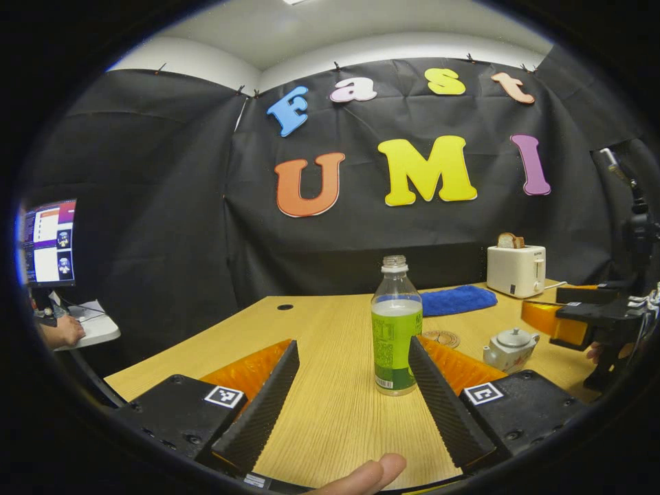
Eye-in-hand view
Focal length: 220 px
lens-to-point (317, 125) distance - 772 mm
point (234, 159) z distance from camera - 830 mm
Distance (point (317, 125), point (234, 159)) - 388 mm
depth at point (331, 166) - 742 mm
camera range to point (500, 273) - 497 mm
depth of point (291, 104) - 818 mm
